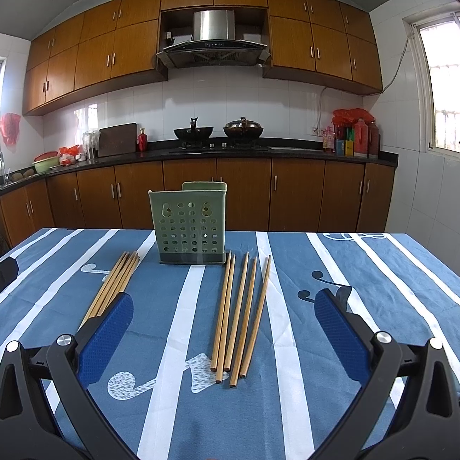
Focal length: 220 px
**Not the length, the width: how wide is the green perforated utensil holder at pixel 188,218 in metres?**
0.126m.

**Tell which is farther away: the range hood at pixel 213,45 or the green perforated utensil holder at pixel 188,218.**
The range hood.

